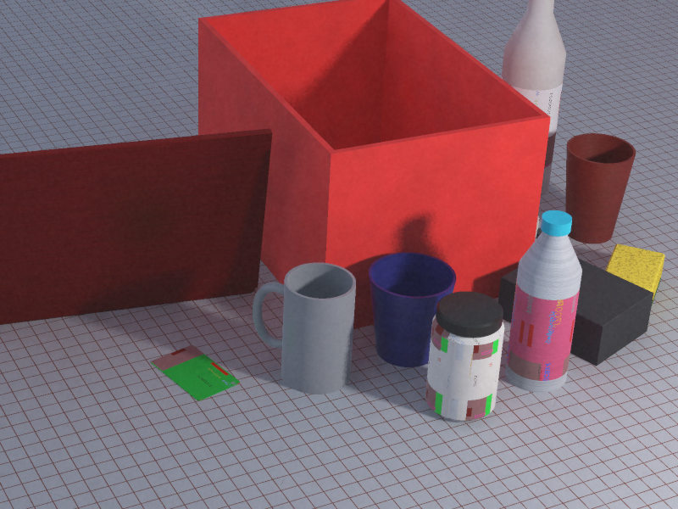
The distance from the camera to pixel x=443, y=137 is 1.62 metres.
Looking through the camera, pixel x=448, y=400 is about 1.54 metres away.
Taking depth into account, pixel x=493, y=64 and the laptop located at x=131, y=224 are 0.88 metres apart.
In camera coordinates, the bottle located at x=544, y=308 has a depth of 1.56 metres.
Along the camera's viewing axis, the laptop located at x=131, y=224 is 1.63 metres out.
